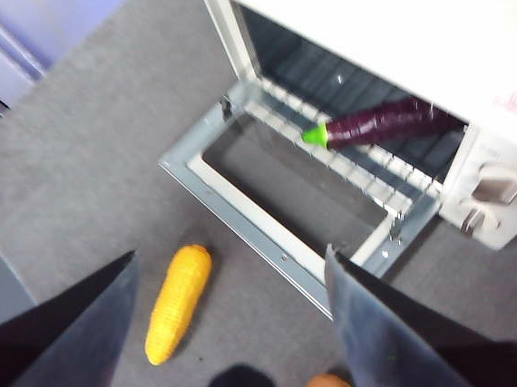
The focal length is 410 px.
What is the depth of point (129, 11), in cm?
70.9
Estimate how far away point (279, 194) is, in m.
0.509
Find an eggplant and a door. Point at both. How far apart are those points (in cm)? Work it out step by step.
Eggplant: pixel (383, 122), depth ≈ 38.7 cm
Door: pixel (274, 201), depth ≈ 50.7 cm
Difference across the image ≈ 12.2 cm
Depth difference = 50.7 - 38.7 = 12.0 cm
Distance = √(difference across the image² + depth difference²) = √(12.2² + 12.0²) = 17.1 cm
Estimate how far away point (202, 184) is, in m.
0.494
